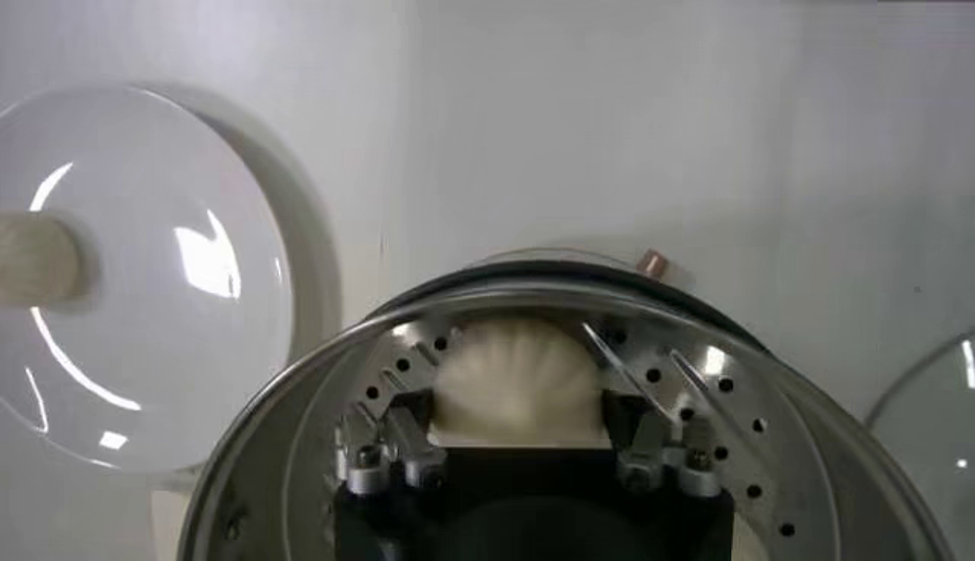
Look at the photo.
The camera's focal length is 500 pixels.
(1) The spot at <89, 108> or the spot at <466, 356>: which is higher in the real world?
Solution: It's the spot at <466, 356>.
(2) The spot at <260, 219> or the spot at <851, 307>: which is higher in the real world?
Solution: The spot at <260, 219> is higher.
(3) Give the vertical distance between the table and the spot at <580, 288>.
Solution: Its height is 21.3 cm.
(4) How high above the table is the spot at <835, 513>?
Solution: Its height is 15.8 cm.
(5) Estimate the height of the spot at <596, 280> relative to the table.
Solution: It's 20.6 cm up.
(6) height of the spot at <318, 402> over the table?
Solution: Its height is 15.5 cm.
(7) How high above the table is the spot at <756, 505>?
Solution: It's 14.8 cm up.
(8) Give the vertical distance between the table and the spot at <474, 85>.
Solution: It's 0.0 cm up.
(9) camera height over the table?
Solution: It's 38.2 cm up.
